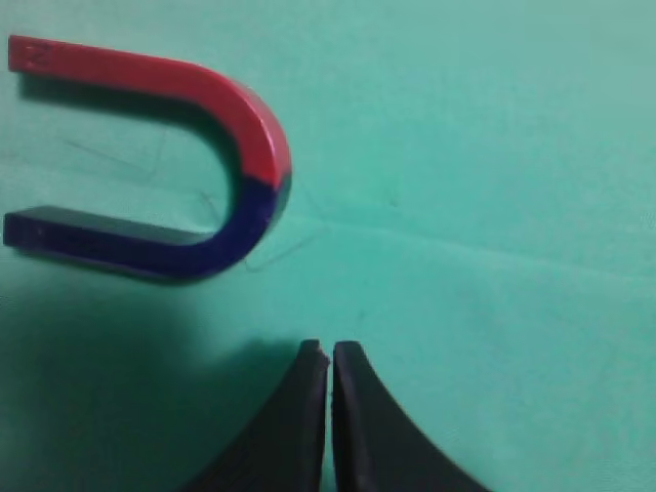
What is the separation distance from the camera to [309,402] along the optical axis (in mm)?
87

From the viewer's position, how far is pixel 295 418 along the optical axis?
0.080 m

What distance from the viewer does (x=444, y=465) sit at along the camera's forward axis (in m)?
0.069

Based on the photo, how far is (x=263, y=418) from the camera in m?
0.081

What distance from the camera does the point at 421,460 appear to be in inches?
2.78

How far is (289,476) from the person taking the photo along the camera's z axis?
0.065 meters

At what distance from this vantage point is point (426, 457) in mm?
72

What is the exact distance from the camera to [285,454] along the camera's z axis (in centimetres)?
7.0
